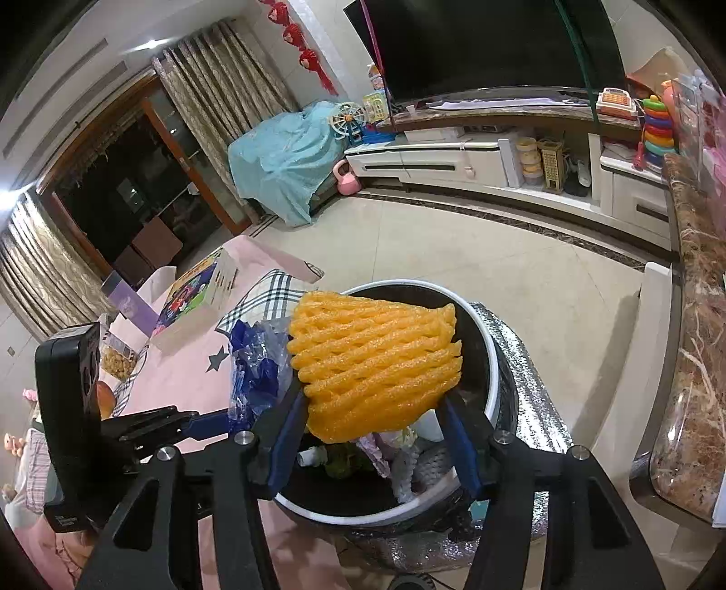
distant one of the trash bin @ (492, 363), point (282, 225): point (282, 225)
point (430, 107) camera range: 1.1 metres
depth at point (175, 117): 1.7 metres
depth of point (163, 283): 1.7 metres
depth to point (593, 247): 0.7 metres
